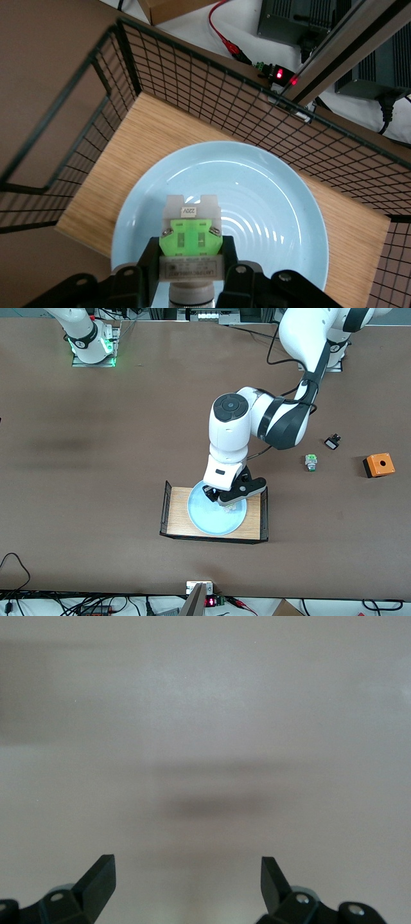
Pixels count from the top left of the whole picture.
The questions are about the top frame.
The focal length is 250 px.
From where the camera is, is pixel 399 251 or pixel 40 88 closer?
pixel 399 251

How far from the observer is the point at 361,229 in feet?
0.822

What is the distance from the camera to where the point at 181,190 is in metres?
0.234

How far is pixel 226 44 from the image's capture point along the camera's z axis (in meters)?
0.448

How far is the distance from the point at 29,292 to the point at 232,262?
0.363m

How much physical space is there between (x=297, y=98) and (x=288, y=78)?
0.071 meters

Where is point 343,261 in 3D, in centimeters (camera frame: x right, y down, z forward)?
(13.3, 10.3, 24.2)

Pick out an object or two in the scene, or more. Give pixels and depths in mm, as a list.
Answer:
- plate [270, 225]: 238 mm

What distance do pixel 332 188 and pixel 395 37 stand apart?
1.229ft

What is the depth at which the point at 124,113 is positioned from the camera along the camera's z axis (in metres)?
0.253

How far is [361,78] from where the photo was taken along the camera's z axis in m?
0.417

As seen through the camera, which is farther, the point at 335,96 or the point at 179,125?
the point at 335,96

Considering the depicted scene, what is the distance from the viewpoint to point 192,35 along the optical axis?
1.505 feet

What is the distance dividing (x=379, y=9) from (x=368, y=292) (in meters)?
0.264

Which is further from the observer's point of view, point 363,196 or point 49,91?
point 49,91

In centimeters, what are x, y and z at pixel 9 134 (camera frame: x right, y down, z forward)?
(-30.5, -3.4, 38.1)

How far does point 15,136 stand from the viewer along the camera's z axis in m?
0.381

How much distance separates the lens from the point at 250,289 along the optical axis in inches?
3.91
